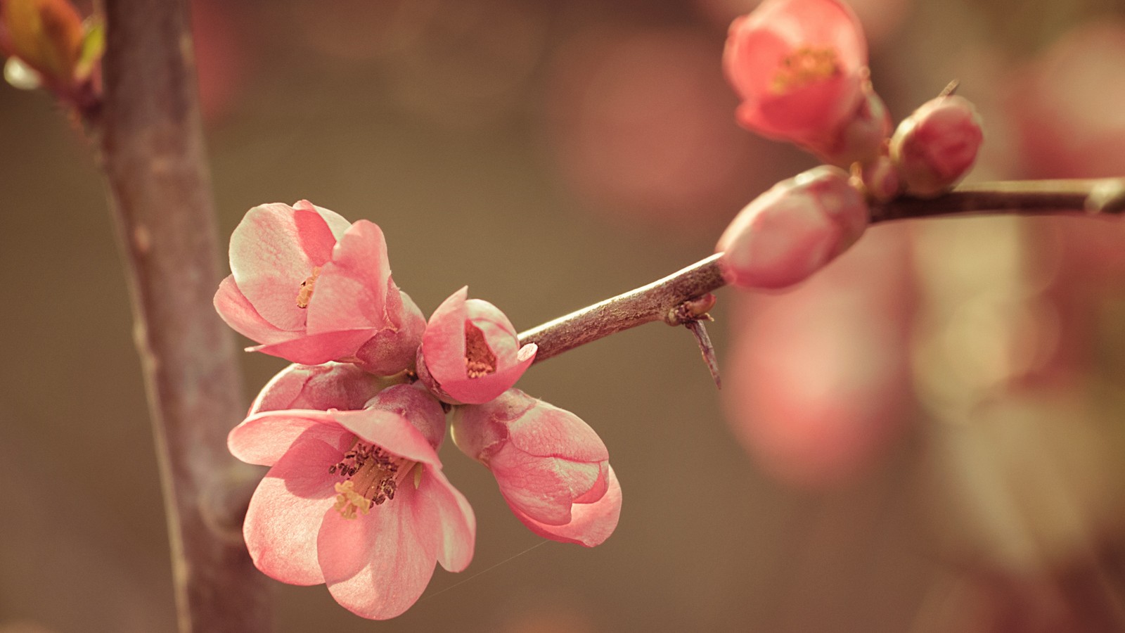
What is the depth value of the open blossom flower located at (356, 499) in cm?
~11.6 cm
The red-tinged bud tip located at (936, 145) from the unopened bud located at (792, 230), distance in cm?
~2.3 cm
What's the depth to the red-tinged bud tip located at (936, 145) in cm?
~11.2 cm
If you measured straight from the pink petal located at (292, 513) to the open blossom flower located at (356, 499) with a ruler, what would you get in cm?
~1.0 cm
